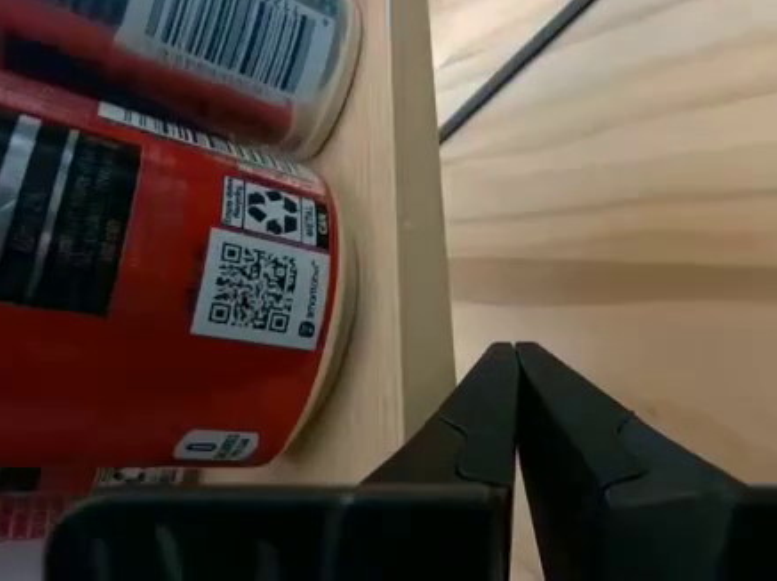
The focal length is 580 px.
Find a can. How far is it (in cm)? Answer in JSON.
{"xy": [125, 253], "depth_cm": 8.8}
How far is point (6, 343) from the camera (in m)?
0.08
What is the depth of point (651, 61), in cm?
26.0
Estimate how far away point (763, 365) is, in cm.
19.2
